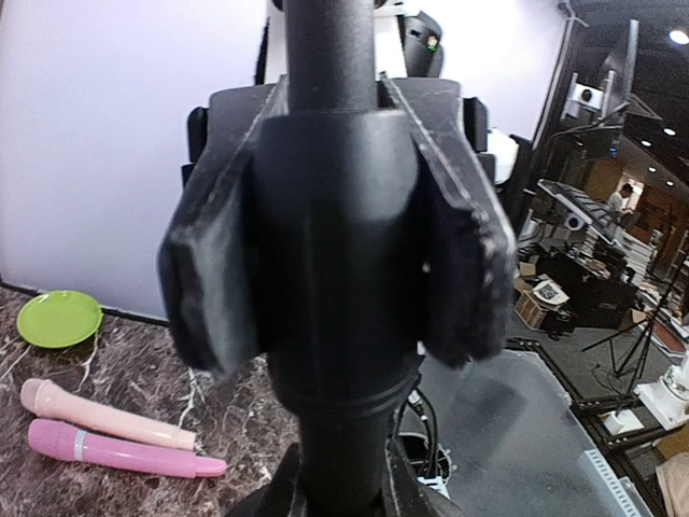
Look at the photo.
What distance is point 245,389 from the camera at? A rough figure will do. Write numbers in words.
twenty inches
What's the length of the vector from point 634,133 to point 606,319? A rough figure will do. Write numbers in words.
ninety-four inches
How far away from the viewer does point 606,319 sit? A rough figure will do. Write numbers in words.
one hundred nineteen inches
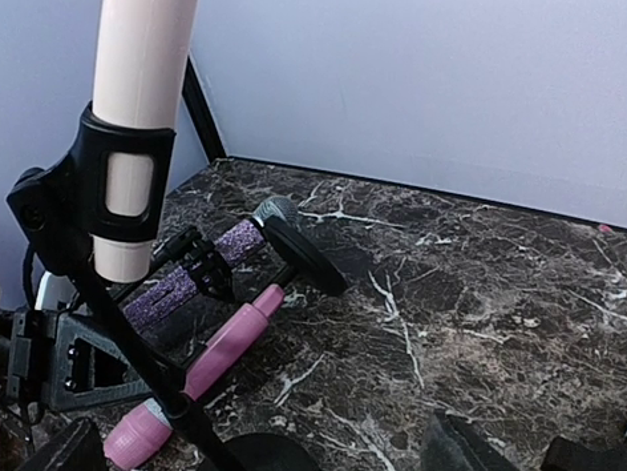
What distance is point 89,81 from the camera at? A rough figure will do. Write numbers in words.
twenty-seven inches
What's the length of the vector from point 322,403 to point 448,314? A rough figure will do. Write numbers in words.
six inches
How far away from the viewer does point 338,137 sit? A rough figure will do. Write numbers in words.
twenty-eight inches
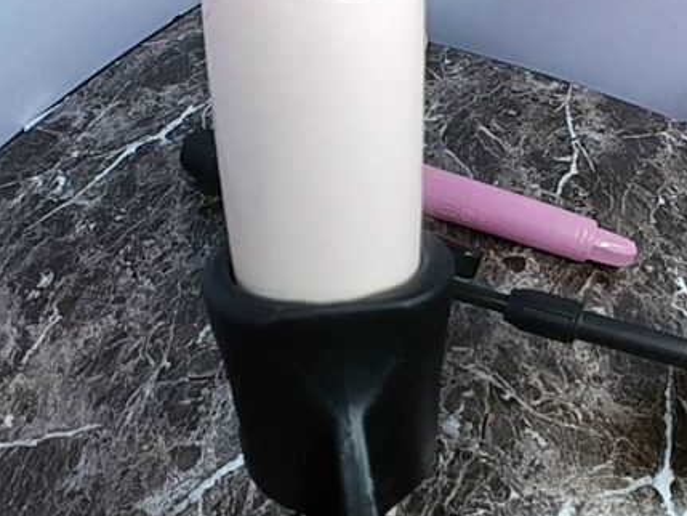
What distance is point 511,452 from the camera at? A rough figure will do. Write numbers in words.
eleven inches
What's the length of the vector from point 92,52 to point 442,79? A rough figure will do. Write numbers in words.
sixteen inches
How far away from the viewer does point 32,193 sit? A rough figure will do. Write numbers in words.
sixteen inches
